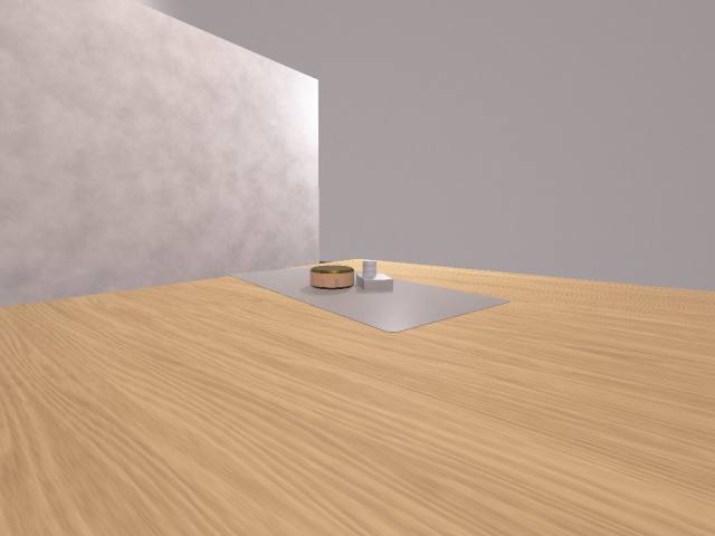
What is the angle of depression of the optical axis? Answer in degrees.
8

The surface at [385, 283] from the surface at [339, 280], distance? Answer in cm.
8.6

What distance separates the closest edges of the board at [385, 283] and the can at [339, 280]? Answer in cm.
0.8

